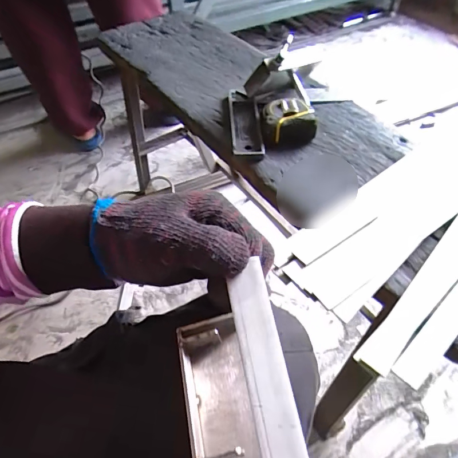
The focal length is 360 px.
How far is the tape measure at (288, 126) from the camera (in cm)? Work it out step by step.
Endpoints: (260, 123), (317, 123)
True size ≈ 8.4 cm
Apparent size = 317 - 260 = 57 px
Distance from the camera = focal length × true size / apparent size = 360 × 8.4 / 57 = 53.1 cm
